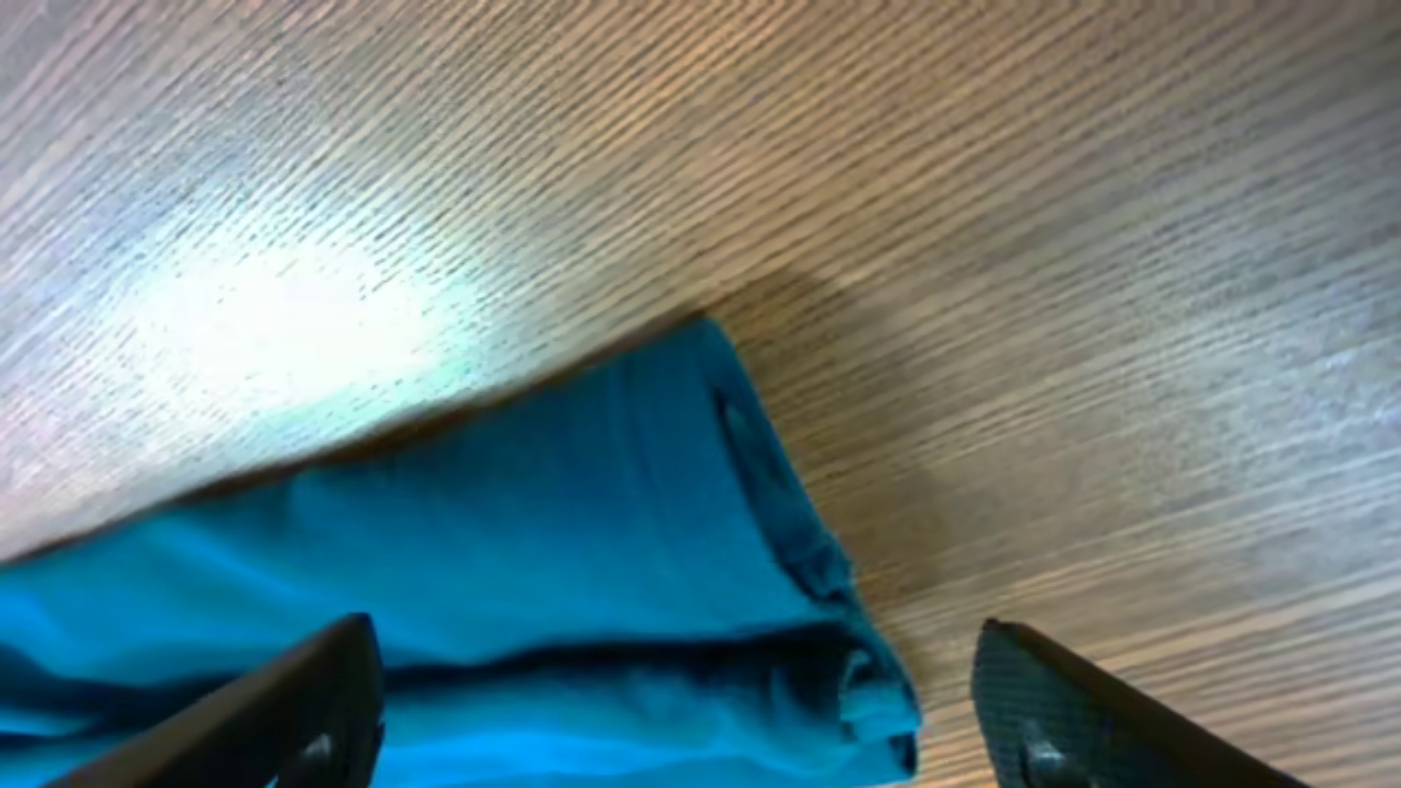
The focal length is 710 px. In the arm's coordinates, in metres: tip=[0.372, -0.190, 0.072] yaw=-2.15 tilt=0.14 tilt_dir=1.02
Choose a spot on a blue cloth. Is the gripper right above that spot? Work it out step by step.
Blue cloth: at (585, 557)
Where the gripper would land: (741, 402)
Error right in the picture ~ -0.040 m
Error up in the picture ~ -0.047 m
Picture right, in the arm's axes = (cos(yaw), sin(yaw)) = (cos(-2.15), sin(-2.15)) = (-0.547, -0.837)
Picture up, in the arm's axes = (-sin(yaw), cos(yaw)) = (0.837, -0.547)
Move = error right * picture right + error up * picture up = -0.040 * (-0.547, -0.837) + (-0.047) * (0.837, -0.547) = (-0.017, 0.059) m
New position = tip + move = (0.372, -0.190) + (-0.017, 0.059) = (0.355, -0.131) m
Length of the move = sqrt((-0.017)**2 + 0.059**2) = 0.061 m
Lined up (within 0.02 m)? 0.061 >= 0.02, so no
